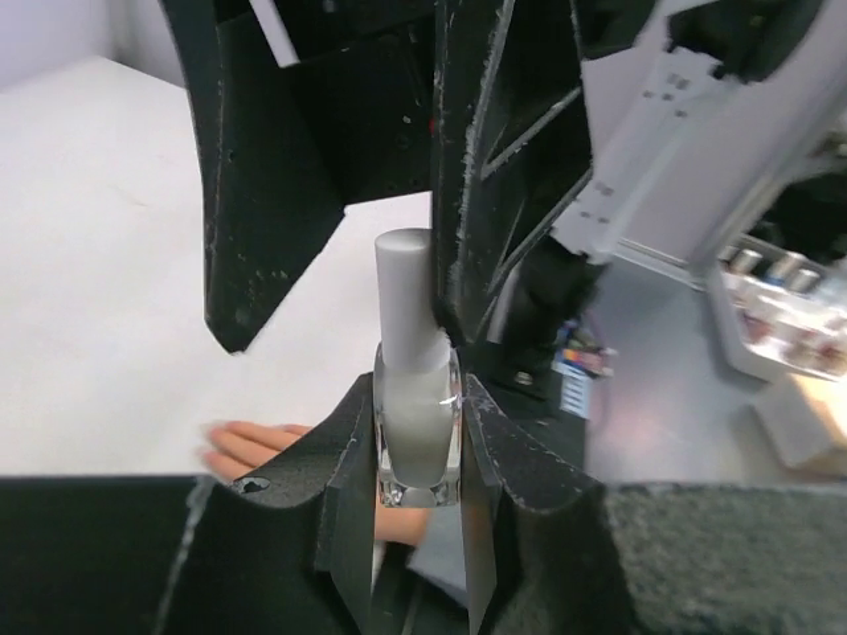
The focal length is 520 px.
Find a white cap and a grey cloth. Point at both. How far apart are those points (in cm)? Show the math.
White cap: pixel (416, 347), depth ≈ 11.9 cm
Grey cloth: pixel (437, 561), depth ≈ 37.9 cm
Offset in the image plane ≈ 16.8 cm
Depth offset = 37.9 − 11.9 = 26.0 cm
Total distance = √(offset in the image plane² + depth offset²) = √(16.8² + 26.0²) = 31.0 cm
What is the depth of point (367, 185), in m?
0.184
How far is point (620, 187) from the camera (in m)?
0.470
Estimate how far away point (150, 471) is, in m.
0.416
